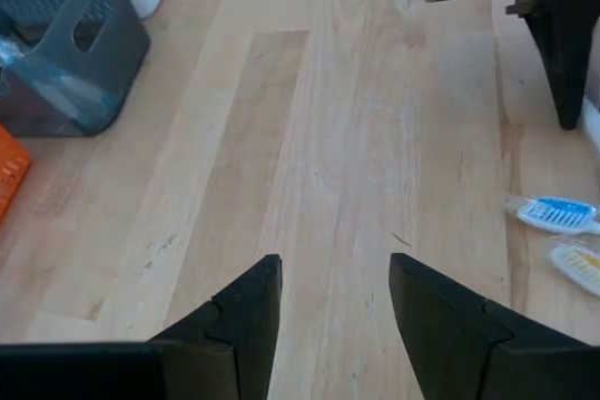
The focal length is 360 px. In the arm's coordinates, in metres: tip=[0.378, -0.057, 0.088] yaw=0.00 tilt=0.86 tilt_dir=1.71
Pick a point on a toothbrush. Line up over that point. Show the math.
Toothbrush: at (597, 272)
Spot straight below the gripper: (346, 325)
Gap right in the picture ~ 0.127 m
Gap up in the picture ~ 0.021 m
Picture right, in the arm's axes = (cos(yaw), sin(yaw)) = (cos(0.00), sin(0.00)) = (1.000, 0.000)
Picture up, in the arm's axes = (-sin(yaw), cos(yaw)) = (0.000, 1.000)
Move = gap right * picture right + gap up * picture up = 0.127 * (1.000, 0.000) + 0.021 * (0.000, 1.000) = (0.127, 0.021) m
New position = tip + move = (0.378, -0.057) + (0.127, 0.021) = (0.505, -0.036) m
Length of the move = sqrt(0.127**2 + 0.021**2) = 0.129 m
Lined up already (within 0.02 m)? 0.129 >= 0.02, so no
